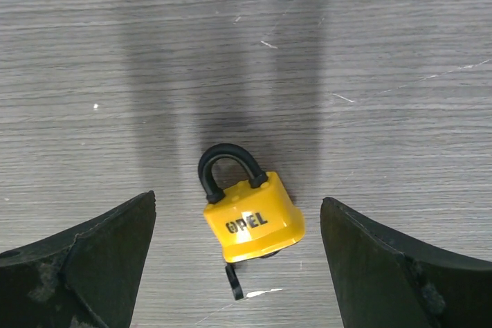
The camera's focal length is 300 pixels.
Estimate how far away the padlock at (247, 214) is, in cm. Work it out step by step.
Physical size: about 4.5 cm
Edge pixels: (211, 228), (290, 198)
Size in the image = sqrt((290 - 211)^2 + (228 - 198)^2) = 85 px
Distance from the camera = focal length * physical size / size in the image = 300 * 4.5 / 85 = 15.9 cm
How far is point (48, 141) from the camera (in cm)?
17.0
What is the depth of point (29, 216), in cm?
19.3
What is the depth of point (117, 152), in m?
0.172
